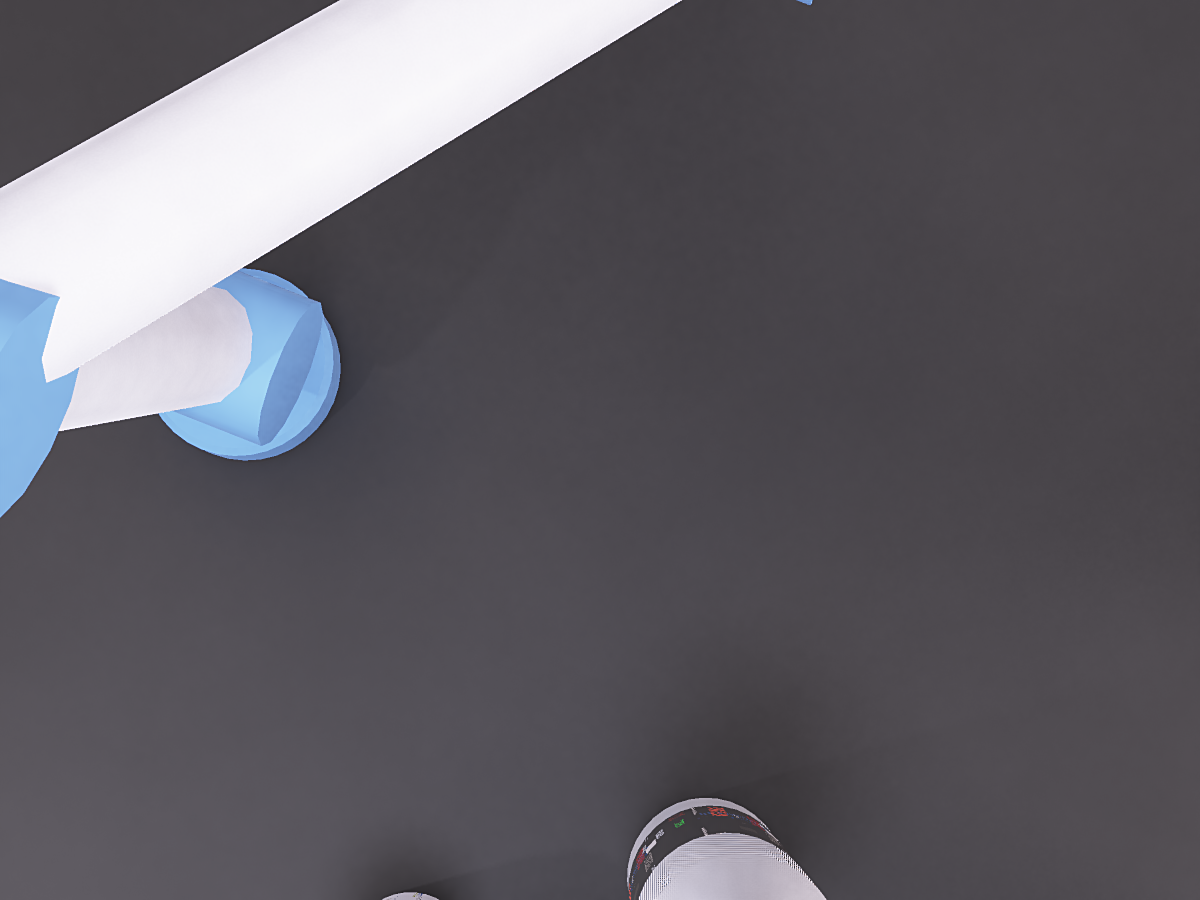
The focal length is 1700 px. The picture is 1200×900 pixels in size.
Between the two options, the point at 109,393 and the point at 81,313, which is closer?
the point at 81,313

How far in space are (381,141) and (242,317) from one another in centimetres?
27.7

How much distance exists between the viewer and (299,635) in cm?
95.5

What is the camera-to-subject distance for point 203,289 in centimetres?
57.4

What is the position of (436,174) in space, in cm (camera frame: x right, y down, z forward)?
(-9.5, -15.9, 98.2)

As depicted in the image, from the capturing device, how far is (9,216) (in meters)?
0.529

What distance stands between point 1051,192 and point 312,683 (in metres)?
0.508

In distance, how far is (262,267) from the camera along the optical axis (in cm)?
97.6

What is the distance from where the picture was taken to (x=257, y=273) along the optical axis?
94.2cm

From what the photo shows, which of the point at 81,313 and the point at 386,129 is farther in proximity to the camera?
the point at 386,129

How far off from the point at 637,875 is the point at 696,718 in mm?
128

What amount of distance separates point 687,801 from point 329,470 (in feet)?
0.899

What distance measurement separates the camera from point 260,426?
2.804ft

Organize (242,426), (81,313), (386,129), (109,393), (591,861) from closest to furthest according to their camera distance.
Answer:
(81,313), (386,129), (109,393), (242,426), (591,861)

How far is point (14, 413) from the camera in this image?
0.528 metres

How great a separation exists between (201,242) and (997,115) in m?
0.579

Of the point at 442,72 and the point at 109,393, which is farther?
the point at 109,393

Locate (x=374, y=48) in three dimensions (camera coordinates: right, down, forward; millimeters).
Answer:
(-76, -136, 574)

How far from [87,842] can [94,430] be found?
23.0 centimetres

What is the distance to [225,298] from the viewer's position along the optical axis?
32.69 inches

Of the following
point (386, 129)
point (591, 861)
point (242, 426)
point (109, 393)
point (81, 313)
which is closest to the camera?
point (81, 313)

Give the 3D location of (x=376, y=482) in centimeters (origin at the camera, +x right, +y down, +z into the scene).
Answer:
(-12.7, 1.8, 96.4)

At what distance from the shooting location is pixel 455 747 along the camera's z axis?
95.0 cm
